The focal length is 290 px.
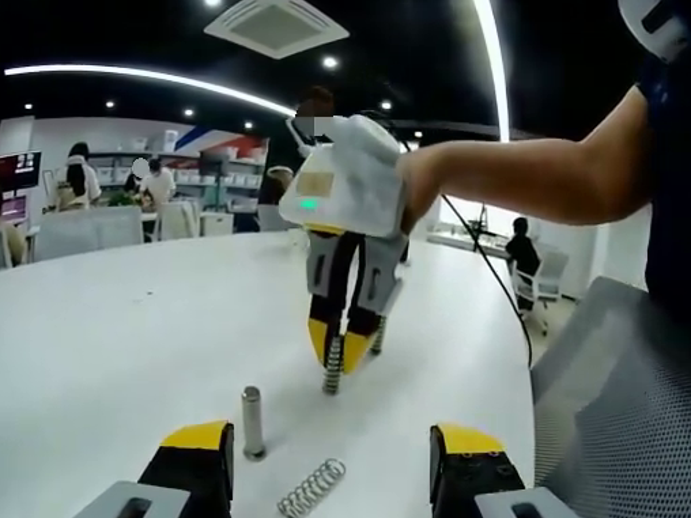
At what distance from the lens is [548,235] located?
392.2cm

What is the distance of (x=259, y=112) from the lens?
14.738ft

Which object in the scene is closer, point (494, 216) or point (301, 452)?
point (301, 452)

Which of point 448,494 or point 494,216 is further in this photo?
point 494,216

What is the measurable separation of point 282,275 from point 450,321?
39.1cm

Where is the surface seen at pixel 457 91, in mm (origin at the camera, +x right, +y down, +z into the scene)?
(1538, -2368, 3295)

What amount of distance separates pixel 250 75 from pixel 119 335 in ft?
13.795

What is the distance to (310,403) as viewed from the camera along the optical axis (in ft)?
0.764

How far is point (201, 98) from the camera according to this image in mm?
3888

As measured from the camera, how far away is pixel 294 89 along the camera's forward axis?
3817 mm

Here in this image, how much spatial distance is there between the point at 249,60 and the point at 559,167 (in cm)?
396.7

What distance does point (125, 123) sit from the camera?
10.393ft

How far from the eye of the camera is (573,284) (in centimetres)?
375.5

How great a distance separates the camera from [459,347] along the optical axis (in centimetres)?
37.8

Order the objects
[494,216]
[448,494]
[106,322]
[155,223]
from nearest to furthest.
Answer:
[448,494]
[106,322]
[155,223]
[494,216]

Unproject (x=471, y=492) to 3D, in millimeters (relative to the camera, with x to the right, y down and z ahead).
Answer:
(37, 65, 56)

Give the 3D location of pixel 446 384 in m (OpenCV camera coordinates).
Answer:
(0.114, 0.136, 0.283)

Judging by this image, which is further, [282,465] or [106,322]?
[106,322]

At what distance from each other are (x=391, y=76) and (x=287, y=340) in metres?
3.994

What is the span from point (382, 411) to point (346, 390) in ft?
0.143

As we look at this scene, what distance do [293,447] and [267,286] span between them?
0.419m

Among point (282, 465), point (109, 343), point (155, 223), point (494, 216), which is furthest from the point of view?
point (494, 216)

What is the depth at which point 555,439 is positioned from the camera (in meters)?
0.179
